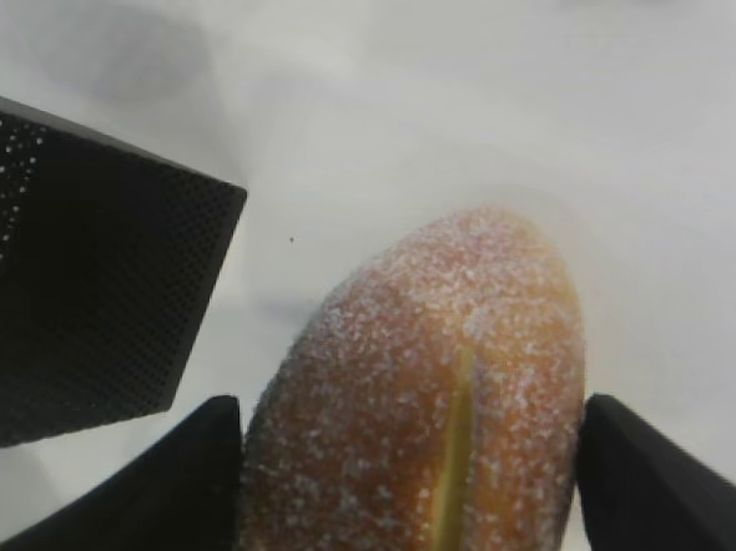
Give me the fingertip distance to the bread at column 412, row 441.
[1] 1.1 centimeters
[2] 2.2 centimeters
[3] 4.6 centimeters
2
